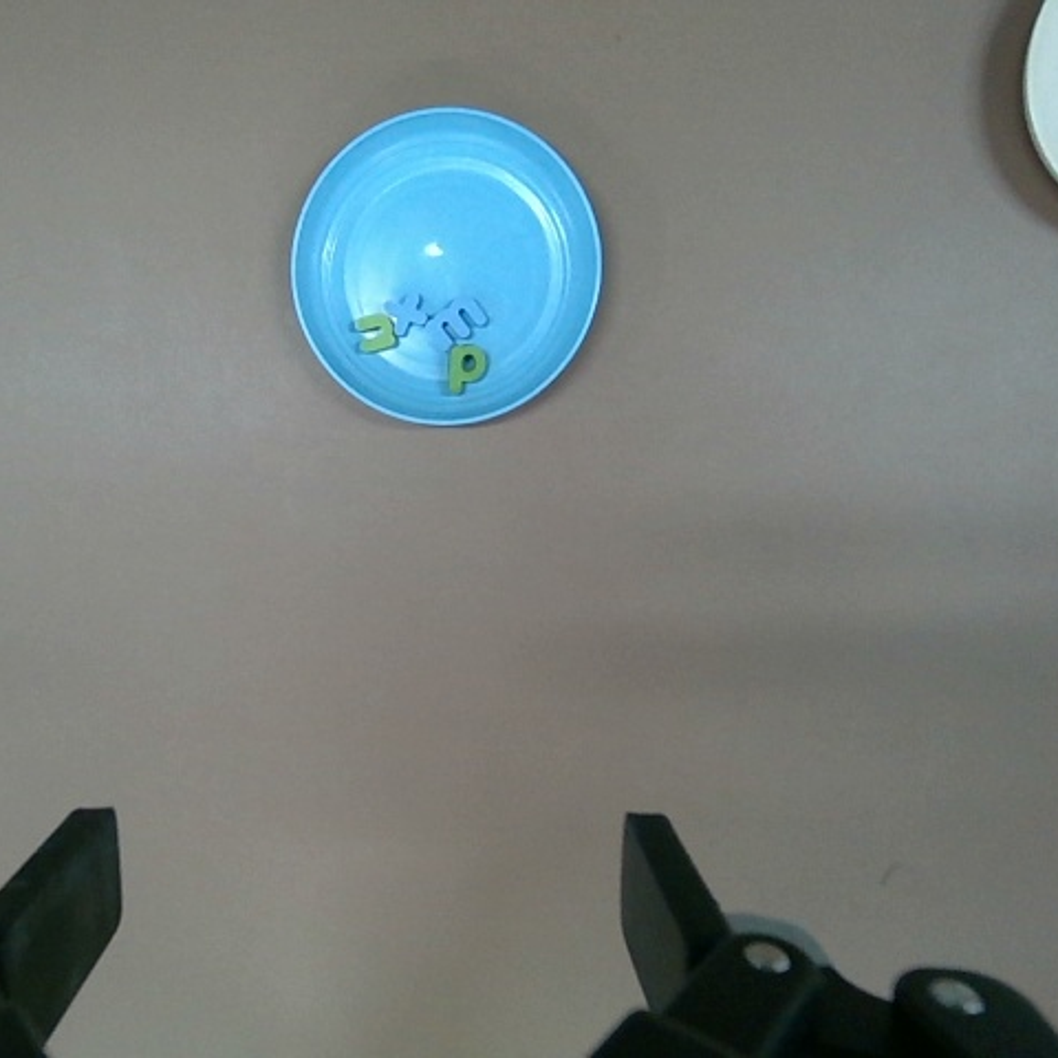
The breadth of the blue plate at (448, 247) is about 199 mm.
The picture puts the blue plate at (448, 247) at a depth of 566 mm.
